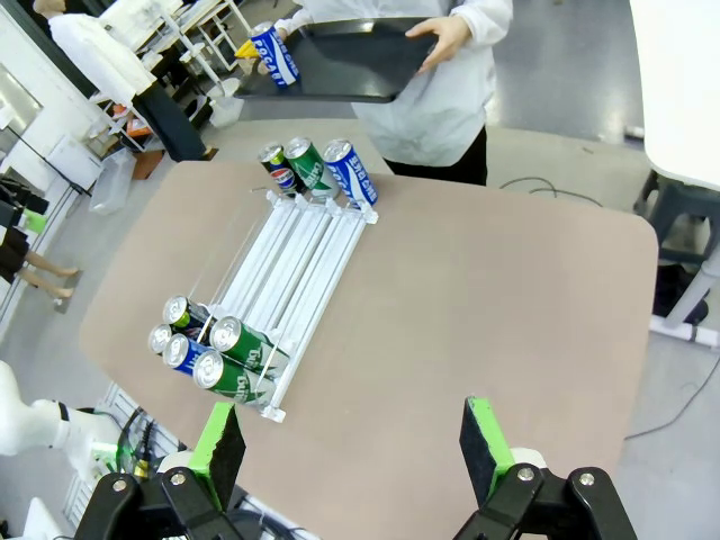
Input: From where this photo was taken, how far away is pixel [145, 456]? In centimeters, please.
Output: Around 81.9 cm.
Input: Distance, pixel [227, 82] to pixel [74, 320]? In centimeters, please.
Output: Around 222.1 cm.
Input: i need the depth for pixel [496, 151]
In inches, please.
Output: Around 70.5 in.
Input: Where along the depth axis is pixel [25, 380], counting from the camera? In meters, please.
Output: Around 2.481 m.
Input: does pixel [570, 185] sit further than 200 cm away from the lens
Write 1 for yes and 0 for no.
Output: 0
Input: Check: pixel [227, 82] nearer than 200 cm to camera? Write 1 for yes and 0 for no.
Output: 0
